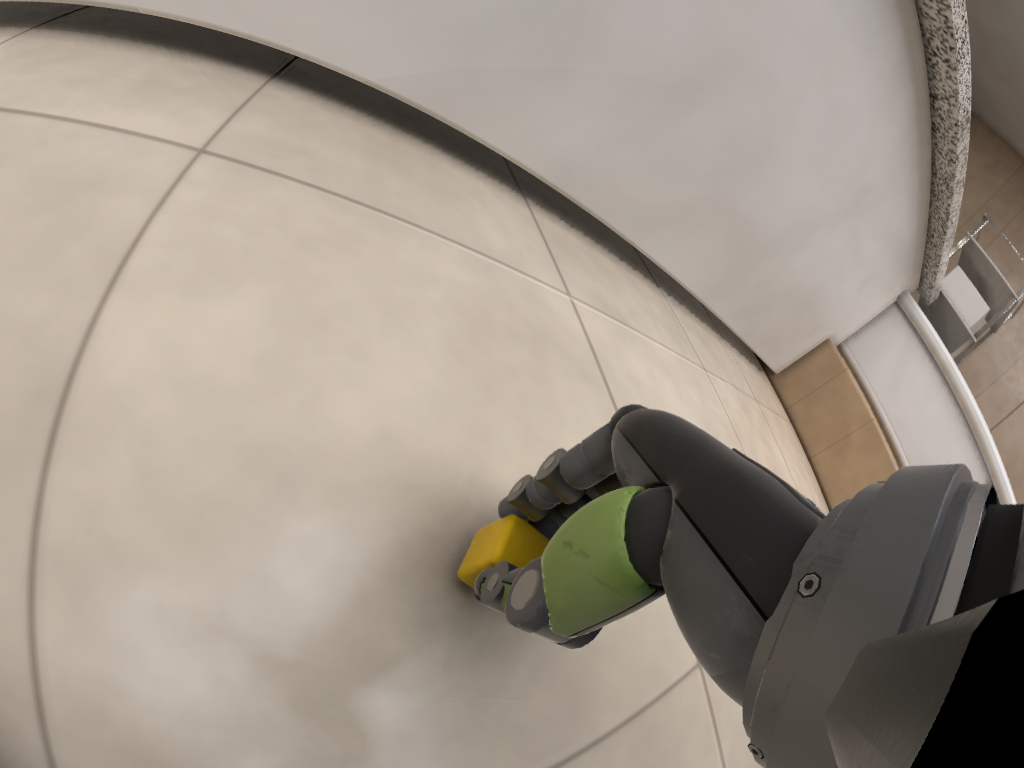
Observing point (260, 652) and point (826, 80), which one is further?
point (826, 80)

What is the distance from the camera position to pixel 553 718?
6.28 inches

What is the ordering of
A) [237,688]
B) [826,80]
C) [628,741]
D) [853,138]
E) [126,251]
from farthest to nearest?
[853,138]
[826,80]
[628,741]
[126,251]
[237,688]

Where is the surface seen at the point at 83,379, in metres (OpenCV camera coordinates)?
(-0.183, -0.002, 0.101)

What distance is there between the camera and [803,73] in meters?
0.378

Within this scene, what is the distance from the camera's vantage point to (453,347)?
0.273 m

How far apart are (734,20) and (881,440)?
141.4 centimetres

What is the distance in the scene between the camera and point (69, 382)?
9.5 centimetres

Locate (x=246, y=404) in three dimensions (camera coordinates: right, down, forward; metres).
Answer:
(-0.122, 0.009, 0.156)

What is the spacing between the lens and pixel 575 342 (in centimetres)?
39.7

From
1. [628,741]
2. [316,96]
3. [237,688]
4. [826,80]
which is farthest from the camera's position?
[826,80]

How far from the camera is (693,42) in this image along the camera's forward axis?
13.91 inches

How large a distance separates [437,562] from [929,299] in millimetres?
2042

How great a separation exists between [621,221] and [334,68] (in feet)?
1.609

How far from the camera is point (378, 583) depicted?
15.4 cm

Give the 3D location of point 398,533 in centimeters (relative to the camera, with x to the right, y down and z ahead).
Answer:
(-5.3, 7.0, 17.5)

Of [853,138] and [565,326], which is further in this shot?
[853,138]

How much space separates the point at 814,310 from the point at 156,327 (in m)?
1.453

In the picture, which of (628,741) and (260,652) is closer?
(260,652)

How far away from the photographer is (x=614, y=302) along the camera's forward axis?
21.63 inches

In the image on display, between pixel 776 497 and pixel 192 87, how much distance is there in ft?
1.637

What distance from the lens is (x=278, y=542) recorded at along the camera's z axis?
136 mm

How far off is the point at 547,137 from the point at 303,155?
1.060ft
